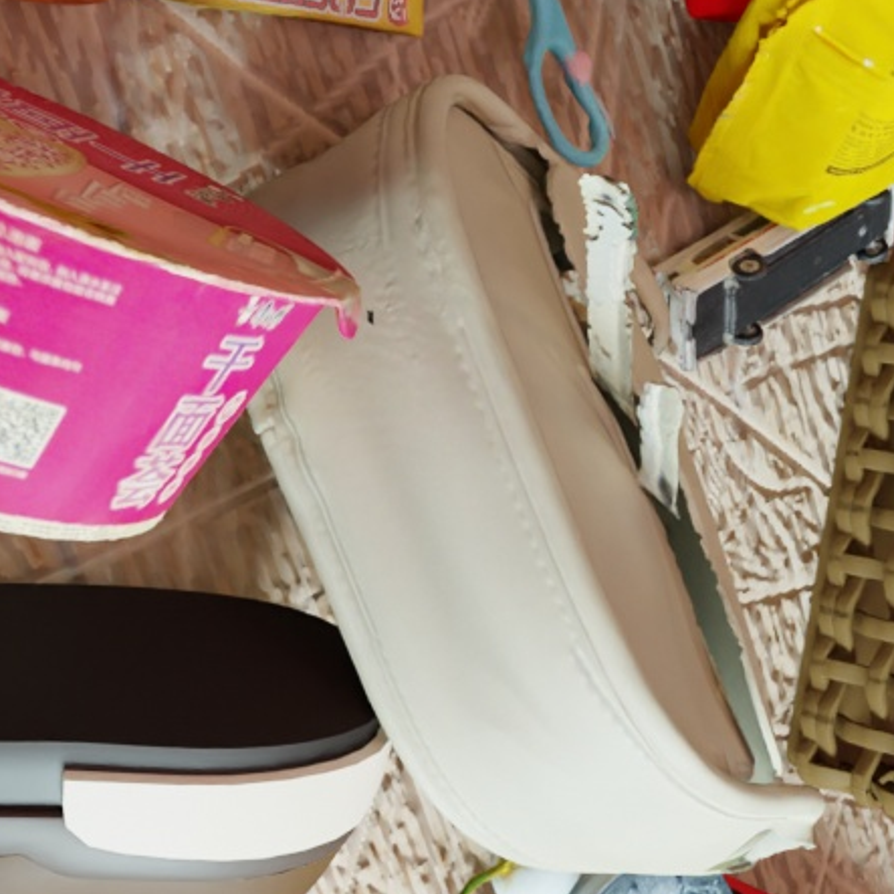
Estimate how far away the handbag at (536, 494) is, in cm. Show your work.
Edge pixels: (420, 86), (677, 872)
Physical size ≈ 24.6 cm
Size in the image = √((677 - 420)² + (872 - 86)²) = 827 px
Focal length ≈ 1850 px
Depth = focal length × physical size / size in the image = 1850 × 24.6 / 827 = 55.0 cm
